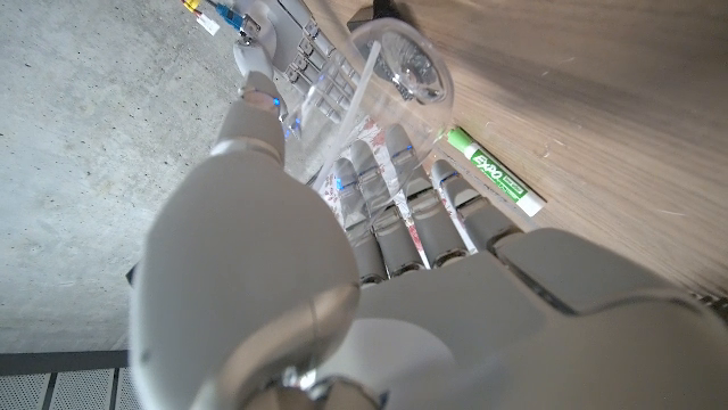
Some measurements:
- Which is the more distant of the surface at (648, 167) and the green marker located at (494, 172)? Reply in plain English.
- The green marker located at (494, 172) is deeper.
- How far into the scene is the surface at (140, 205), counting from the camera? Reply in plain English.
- Estimated at 882 millimeters.
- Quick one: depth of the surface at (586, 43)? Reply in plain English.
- I'd say 109 millimeters.
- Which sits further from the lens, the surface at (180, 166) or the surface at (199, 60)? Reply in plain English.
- Probably the surface at (180, 166).
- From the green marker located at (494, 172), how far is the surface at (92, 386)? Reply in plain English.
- ~1695 millimeters
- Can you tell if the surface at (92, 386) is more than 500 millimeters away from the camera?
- yes
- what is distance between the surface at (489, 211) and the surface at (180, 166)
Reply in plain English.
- Straight line: 1020 millimeters.
